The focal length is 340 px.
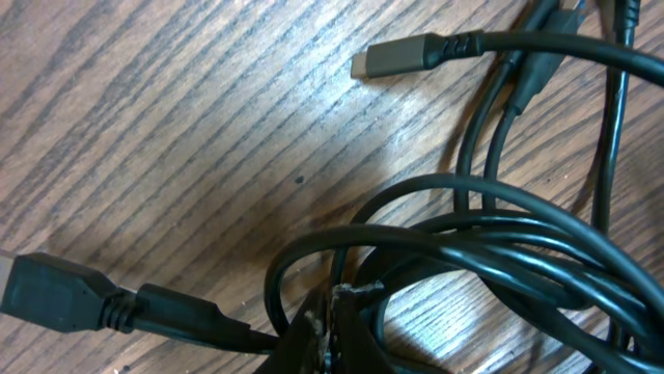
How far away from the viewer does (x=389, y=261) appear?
0.11 m

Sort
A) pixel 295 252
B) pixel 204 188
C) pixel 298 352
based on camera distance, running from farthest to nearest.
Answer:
pixel 204 188 → pixel 295 252 → pixel 298 352

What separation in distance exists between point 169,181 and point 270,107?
0.148 feet

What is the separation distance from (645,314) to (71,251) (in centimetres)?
17.9

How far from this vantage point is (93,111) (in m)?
0.12

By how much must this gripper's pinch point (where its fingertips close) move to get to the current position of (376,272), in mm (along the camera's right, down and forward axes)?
(15, -6, 16)

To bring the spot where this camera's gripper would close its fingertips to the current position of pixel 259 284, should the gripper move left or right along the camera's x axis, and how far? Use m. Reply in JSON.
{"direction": "left", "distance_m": 0.026}

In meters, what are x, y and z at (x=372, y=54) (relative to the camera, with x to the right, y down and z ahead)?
(0.014, -0.046, 0.116)

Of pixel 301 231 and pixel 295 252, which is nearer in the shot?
pixel 295 252

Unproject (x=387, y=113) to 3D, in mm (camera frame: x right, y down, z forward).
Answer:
(20, -27, 122)

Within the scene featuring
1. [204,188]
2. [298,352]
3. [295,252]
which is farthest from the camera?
[204,188]

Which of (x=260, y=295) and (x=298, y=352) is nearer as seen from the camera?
(x=298, y=352)

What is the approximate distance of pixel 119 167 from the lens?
4.72 inches

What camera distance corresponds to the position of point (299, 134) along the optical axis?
122 mm

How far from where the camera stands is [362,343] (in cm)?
6.3

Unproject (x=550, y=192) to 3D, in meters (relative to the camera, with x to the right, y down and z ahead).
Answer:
(0.083, 0.002, 0.128)

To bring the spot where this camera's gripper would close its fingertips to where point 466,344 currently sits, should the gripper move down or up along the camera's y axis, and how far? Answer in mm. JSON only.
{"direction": "down", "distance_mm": 28}

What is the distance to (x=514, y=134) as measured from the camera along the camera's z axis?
12.5 cm

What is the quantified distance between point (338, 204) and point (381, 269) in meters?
0.03

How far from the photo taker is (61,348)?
0.411 ft

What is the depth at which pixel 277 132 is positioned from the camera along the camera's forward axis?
12.1 cm

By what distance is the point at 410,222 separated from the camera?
0.415ft

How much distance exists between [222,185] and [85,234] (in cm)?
5.3

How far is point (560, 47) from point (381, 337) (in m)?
0.11

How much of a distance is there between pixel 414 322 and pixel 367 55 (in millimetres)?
101

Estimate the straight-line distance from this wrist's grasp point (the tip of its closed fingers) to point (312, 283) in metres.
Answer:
0.03

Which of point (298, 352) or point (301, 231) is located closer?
point (298, 352)
